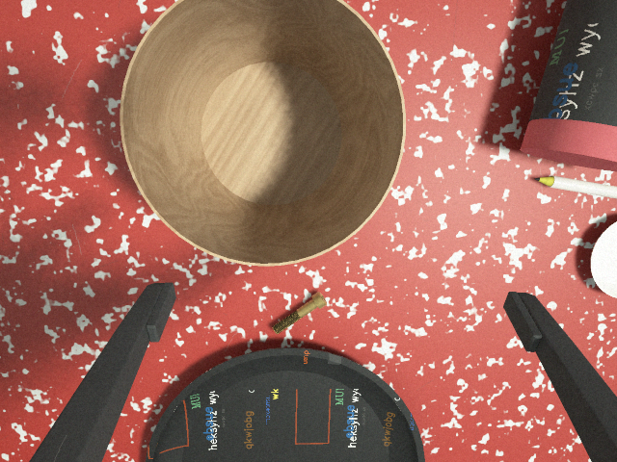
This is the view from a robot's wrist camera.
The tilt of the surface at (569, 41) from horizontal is 79°.
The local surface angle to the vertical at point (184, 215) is 2°.
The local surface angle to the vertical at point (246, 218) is 12°.
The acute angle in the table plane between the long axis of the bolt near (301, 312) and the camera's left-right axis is 35°.
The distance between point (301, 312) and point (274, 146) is 0.098 meters.
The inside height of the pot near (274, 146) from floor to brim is 0.086 meters.
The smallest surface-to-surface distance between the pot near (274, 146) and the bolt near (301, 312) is 0.052 meters.
